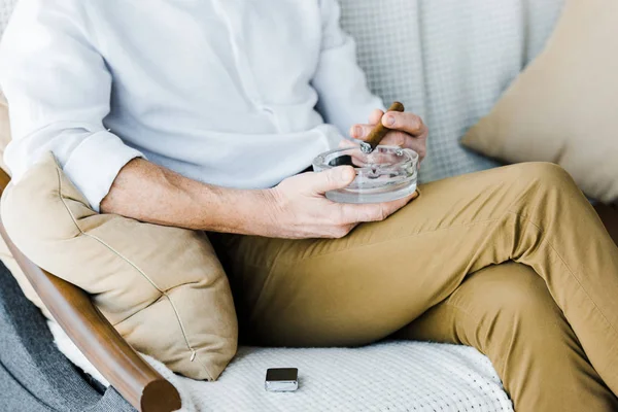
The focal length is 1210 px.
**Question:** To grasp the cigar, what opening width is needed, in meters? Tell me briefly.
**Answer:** The span of the cigar from edge to edge is 0.02 m.

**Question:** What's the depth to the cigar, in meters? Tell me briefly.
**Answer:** Along the camera's viewing axis, the cigar is 1.61 m out.

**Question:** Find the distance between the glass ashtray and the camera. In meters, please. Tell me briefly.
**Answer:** The glass ashtray appears at a camera distance of 1.60 m.

